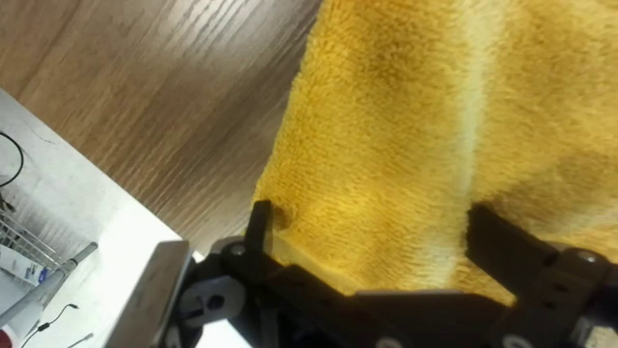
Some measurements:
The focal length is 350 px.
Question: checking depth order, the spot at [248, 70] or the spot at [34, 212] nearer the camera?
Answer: spot at [248, 70]

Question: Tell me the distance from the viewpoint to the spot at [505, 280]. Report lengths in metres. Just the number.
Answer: 0.121

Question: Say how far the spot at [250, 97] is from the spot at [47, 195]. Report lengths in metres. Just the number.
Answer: 1.192

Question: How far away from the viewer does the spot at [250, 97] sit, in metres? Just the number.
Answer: 0.155

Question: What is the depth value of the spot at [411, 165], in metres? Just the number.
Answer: 0.141

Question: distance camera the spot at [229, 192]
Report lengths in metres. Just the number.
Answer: 0.174

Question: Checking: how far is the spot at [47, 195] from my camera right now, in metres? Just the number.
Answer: 1.066

